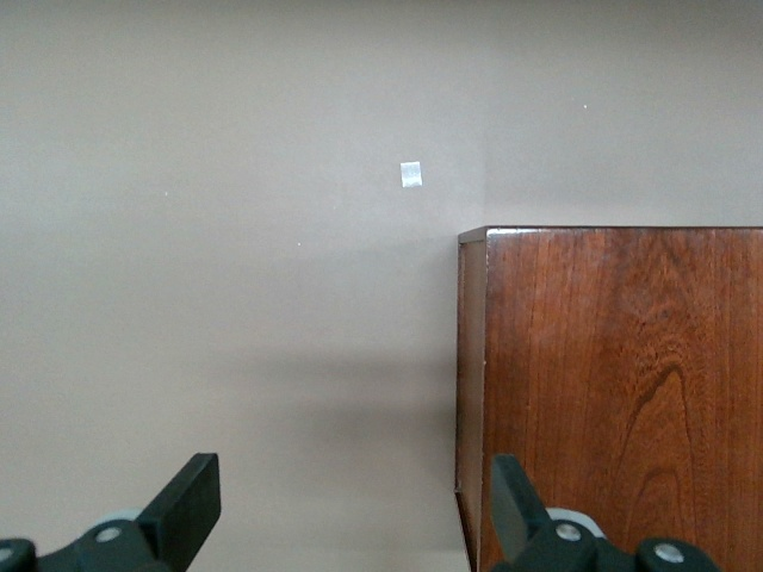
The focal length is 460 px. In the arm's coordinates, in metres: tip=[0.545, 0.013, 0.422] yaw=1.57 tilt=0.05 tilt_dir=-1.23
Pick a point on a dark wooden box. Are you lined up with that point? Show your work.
Dark wooden box: at (610, 342)
Going straight down, the gripper lands at: (392, 306)
Gap right in the image ~ 0.182 m
Gap up in the image ~ -0.006 m
Image right, in the arm's axes = (cos(yaw), sin(yaw)) = (cos(1.57), sin(1.57)) = (0.001, 1.000)
Image up, in the arm's axes = (-sin(yaw), cos(yaw)) = (-1.000, 0.001)
Move = gap right * image right + gap up * image up = 0.182 * (0.001, 1.000) + (-0.006) * (-1.000, 0.001) = (0.006, 0.182) m
New position = tip + move = (0.545, 0.013) + (0.006, 0.182) = (0.551, 0.195) m
Distance to move = sqrt(0.006**2 + 0.182**2) = 0.182 m
Lined up (within 0.02 m)? 0.182 >= 0.02, so no
